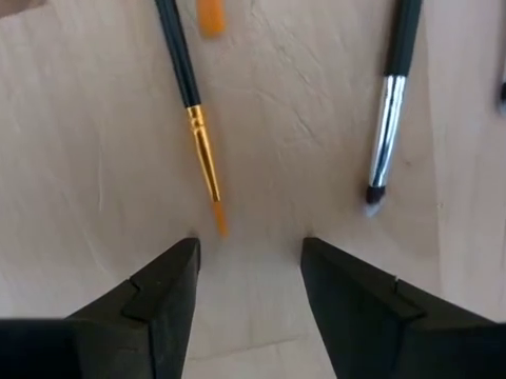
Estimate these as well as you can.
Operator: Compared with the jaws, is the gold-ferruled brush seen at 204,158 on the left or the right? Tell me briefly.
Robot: Relative to my fingers, the gold-ferruled brush seen at 204,158 is on my left.
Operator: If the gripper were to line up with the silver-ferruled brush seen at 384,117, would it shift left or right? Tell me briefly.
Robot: In this image, the silver-ferruled brush seen at 384,117 sits on the gripper's right.
